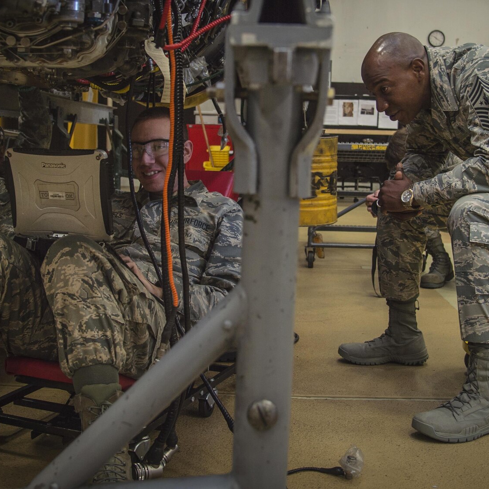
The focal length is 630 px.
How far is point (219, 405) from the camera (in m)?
1.53
